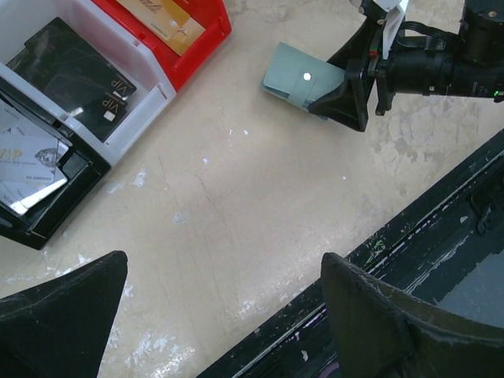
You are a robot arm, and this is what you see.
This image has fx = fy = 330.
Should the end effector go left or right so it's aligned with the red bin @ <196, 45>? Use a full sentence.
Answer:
The red bin @ <196, 45> lies to the gripper's left.
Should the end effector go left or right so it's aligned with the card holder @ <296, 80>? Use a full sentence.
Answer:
The card holder @ <296, 80> lies to the gripper's right.
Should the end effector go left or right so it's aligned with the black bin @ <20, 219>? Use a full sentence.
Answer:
The black bin @ <20, 219> lies to the gripper's left.
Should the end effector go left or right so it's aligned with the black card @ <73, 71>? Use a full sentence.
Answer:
The black card @ <73, 71> lies to the gripper's left.
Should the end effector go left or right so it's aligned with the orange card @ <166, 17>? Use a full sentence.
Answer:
The orange card @ <166, 17> lies to the gripper's left.
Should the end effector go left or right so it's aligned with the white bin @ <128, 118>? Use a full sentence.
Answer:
The white bin @ <128, 118> lies to the gripper's left.
